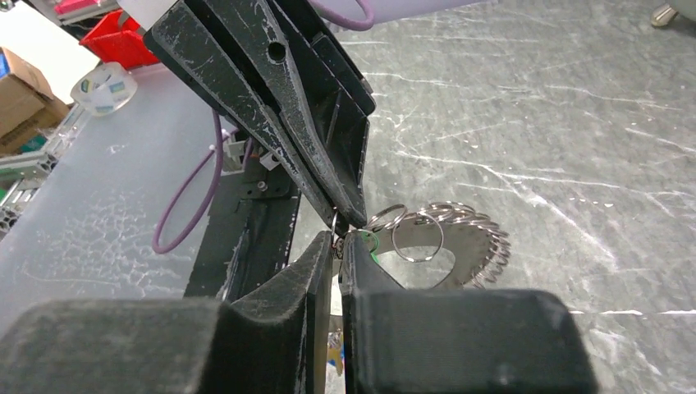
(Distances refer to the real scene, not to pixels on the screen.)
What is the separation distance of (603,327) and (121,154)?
701 mm

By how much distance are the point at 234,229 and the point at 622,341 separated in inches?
15.60

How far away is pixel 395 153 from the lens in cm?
44.2

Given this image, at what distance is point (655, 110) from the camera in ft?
1.242

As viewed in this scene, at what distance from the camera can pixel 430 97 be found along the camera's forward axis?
0.482m

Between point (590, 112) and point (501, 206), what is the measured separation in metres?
0.161

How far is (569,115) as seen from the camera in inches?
15.95

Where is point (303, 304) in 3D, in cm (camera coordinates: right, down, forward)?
(-1.0, 2.2, 7.3)

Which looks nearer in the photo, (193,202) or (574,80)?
(574,80)

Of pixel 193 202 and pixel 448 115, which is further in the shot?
pixel 193 202

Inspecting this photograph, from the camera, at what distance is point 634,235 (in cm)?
31.2

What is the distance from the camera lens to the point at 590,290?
0.297 meters

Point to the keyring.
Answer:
[496,246]

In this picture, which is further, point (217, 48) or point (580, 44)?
point (580, 44)

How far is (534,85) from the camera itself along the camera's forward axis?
444 millimetres

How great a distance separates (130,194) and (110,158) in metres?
0.126

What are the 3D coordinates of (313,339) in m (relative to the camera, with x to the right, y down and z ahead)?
(-0.008, 0.028, 0.068)

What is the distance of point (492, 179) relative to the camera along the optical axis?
384 millimetres
